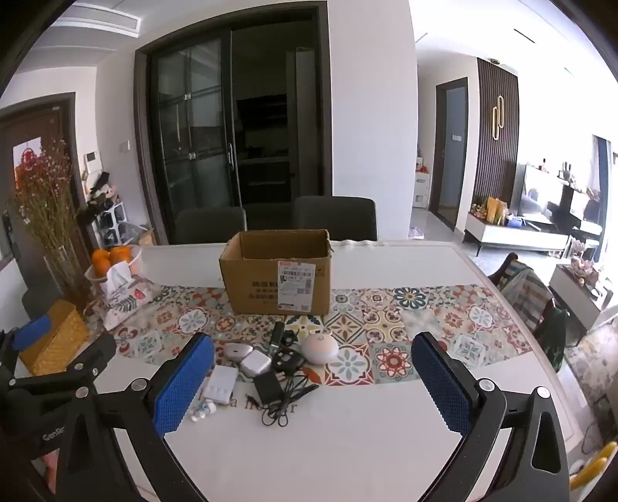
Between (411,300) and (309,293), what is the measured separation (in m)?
0.27

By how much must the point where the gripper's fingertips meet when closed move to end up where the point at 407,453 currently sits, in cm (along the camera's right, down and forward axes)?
(14.5, 25.2, 12.9)

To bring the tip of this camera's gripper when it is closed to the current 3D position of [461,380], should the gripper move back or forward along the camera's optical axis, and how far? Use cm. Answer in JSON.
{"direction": "back", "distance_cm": 6.2}

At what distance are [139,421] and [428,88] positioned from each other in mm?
4353

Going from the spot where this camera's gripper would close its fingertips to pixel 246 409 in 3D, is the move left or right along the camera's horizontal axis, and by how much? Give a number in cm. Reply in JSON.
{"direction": "left", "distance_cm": 11.3}

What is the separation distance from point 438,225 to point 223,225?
9.980 ft

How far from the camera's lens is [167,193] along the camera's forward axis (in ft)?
5.63

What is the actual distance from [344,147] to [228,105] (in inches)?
36.03

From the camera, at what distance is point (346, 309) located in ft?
1.84

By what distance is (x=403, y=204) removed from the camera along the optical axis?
1644 mm

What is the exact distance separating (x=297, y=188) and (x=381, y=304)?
1493mm

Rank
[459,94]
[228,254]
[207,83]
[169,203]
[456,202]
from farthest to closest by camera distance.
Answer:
[456,202] → [459,94] → [169,203] → [207,83] → [228,254]

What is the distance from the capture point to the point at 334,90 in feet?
4.05

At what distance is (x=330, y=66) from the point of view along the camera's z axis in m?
1.14

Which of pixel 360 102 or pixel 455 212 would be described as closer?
pixel 360 102

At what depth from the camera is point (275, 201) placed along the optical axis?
3.11 meters

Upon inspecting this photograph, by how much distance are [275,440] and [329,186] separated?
154.4 centimetres

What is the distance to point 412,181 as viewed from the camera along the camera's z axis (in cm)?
154.6

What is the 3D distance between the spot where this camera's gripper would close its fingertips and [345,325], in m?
0.41

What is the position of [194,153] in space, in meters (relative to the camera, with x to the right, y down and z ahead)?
(-0.941, -0.894, 1.579)

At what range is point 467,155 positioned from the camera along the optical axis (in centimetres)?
220.7

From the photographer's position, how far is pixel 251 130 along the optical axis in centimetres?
257.3

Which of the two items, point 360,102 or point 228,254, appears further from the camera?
point 360,102

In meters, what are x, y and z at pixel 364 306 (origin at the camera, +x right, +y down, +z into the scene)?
(0.128, 0.098, 0.570)

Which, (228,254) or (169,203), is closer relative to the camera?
(228,254)

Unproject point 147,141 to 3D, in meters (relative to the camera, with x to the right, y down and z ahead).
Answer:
(-1.379, -1.047, 1.437)

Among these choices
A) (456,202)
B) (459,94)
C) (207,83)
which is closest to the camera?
(207,83)
